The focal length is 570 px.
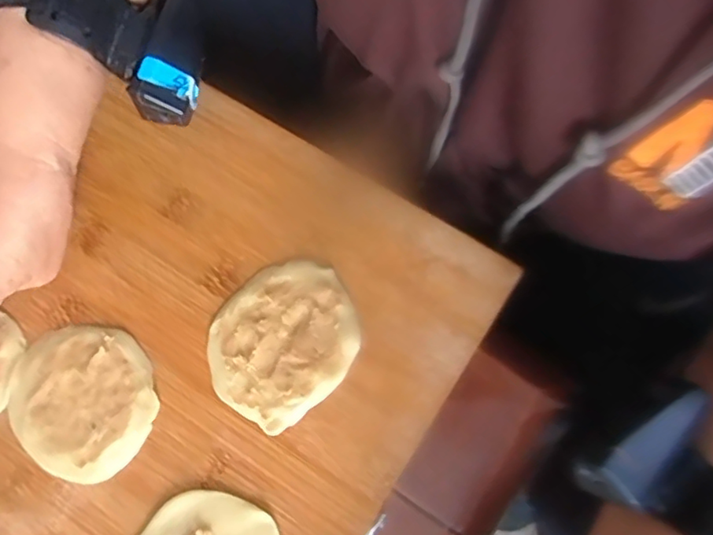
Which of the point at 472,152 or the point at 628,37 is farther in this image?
the point at 472,152

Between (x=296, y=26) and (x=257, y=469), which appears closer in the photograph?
(x=257, y=469)

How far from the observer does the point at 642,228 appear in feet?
0.919

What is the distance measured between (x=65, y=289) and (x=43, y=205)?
62 millimetres

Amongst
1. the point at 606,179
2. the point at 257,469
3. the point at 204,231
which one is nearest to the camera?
the point at 606,179

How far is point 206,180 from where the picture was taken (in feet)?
1.110

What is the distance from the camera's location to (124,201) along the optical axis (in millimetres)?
337

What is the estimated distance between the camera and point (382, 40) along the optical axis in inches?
11.32

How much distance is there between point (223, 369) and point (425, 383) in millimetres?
110

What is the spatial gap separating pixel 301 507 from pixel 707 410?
0.677 feet

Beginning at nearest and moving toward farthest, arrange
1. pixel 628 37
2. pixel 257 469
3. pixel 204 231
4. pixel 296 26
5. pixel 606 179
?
pixel 628 37 → pixel 606 179 → pixel 257 469 → pixel 204 231 → pixel 296 26

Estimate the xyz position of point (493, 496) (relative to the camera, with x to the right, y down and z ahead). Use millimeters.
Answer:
(76, 126, 313)

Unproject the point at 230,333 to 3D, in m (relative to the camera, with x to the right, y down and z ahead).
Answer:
(-0.069, 0.037, 0.313)

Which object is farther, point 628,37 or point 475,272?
point 475,272

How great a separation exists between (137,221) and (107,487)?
0.147 meters

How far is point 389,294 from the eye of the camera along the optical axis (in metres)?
0.322

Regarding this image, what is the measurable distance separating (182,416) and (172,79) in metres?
0.180

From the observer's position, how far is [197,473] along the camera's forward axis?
301 millimetres

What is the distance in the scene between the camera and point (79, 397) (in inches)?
12.09

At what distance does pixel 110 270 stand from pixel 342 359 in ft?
0.473

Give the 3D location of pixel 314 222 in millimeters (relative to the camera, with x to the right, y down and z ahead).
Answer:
(-24, -26, 331)

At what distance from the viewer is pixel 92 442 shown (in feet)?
0.991

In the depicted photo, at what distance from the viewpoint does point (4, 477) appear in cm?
30.3
